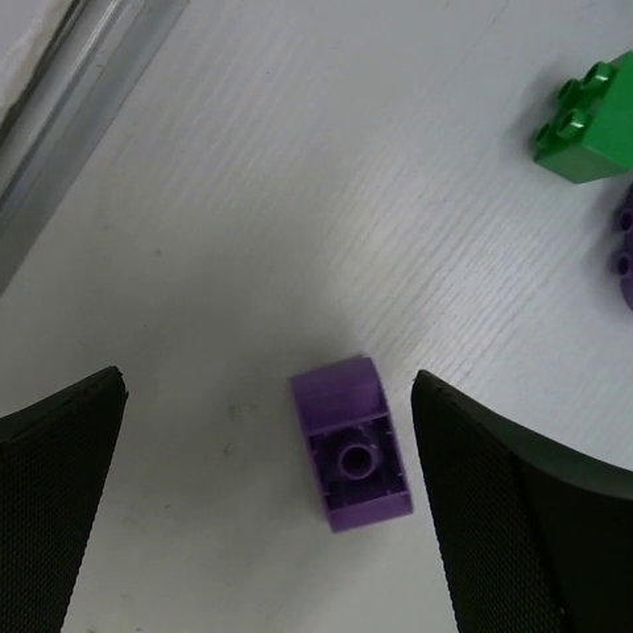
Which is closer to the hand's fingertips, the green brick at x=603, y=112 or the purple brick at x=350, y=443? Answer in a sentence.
I'd say the purple brick.
